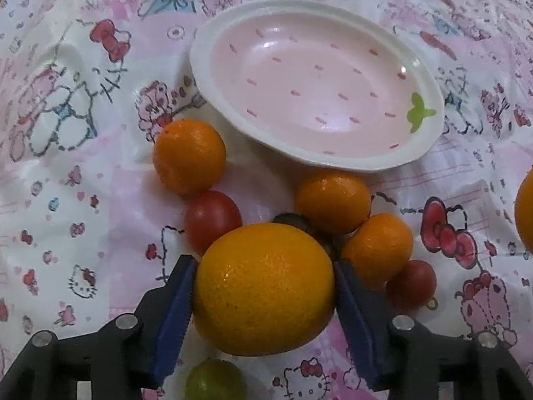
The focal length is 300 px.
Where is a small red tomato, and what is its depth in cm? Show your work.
Pixel: (211, 214)
Edges: (186, 235), (232, 201)
Size in the image = sqrt((232 - 186)^2 + (235 - 201)^2) = 57 px
Actual size ≈ 3.1 cm
Distance = focal length * actual size / size in the image = 300 * 3.1 / 57 = 16.3 cm
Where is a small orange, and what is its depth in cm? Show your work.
Pixel: (189, 152)
Edges: (172, 122), (206, 189)
Size in the image = sqrt((206 - 172)^2 + (189 - 122)^2) = 75 px
Actual size ≈ 4.2 cm
Distance = focal length * actual size / size in the image = 300 * 4.2 / 75 = 16.8 cm
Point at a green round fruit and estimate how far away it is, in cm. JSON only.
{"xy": [214, 384], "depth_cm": 11.6}
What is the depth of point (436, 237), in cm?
18.1
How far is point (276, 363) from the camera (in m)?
0.14
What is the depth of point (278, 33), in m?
0.25
